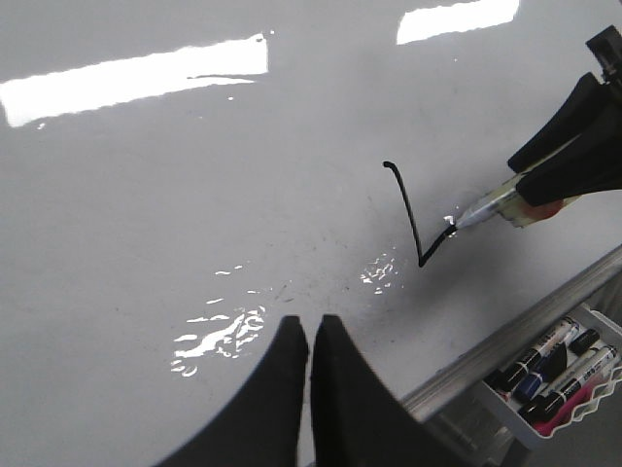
The camera's distance to pixel x=547, y=415 comes out to 47 centimetres.
Along the camera's viewing axis, pixel x=170, y=315 is 24 centimetres out.
The Euclidean distance from pixel x=389, y=160 to pixel x=547, y=415 measures 33 centimetres.
The actual distance between pixel x=170, y=315 and pixel x=548, y=206 is close to 24 centimetres.
From where the picture was taken, pixel x=339, y=35 is about 33 centimetres away.
A string stretched from pixel x=339, y=35 to pixel x=392, y=145 would measure 8 centimetres.
Along the camera's viewing axis, pixel x=389, y=160 is 33 centimetres out.
